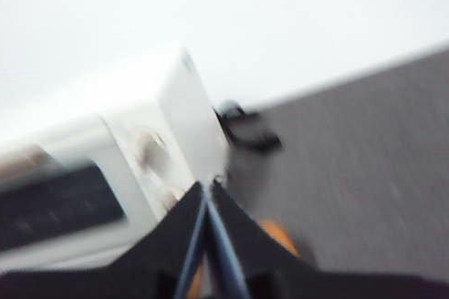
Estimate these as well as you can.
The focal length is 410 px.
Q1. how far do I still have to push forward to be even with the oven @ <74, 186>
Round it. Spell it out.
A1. thirty centimetres

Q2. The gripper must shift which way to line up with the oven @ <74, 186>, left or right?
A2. left

